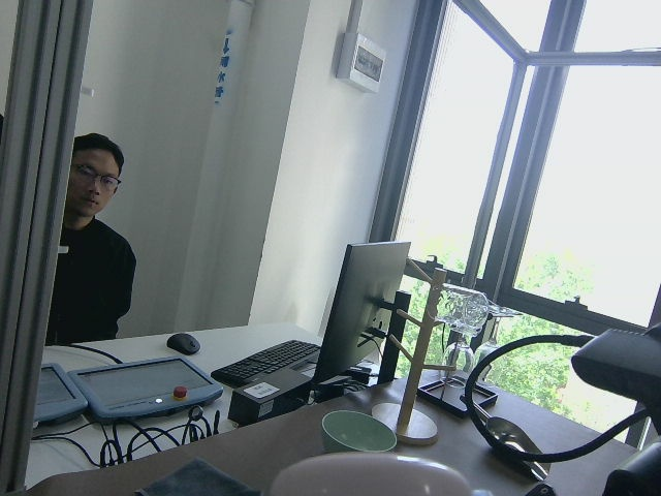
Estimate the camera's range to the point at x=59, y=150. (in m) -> 0.53 metres.
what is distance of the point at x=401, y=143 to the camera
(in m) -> 3.25 metres.
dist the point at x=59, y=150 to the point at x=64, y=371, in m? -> 0.73 metres.
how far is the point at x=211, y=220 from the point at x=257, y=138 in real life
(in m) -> 0.53 metres.
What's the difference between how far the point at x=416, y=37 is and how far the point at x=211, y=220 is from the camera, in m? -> 0.44 metres.
